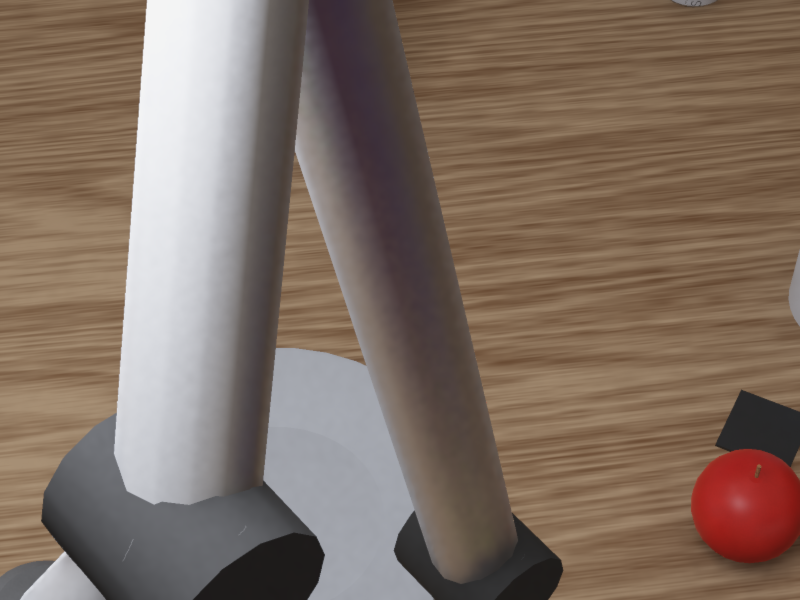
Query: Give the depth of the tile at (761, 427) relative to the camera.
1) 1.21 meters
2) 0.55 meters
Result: 1) 1.21 meters
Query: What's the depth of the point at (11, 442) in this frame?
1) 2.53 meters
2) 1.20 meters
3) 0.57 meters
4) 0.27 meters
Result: 2) 1.20 meters
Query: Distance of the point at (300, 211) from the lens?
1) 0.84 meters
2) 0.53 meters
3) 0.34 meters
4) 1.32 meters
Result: 4) 1.32 meters
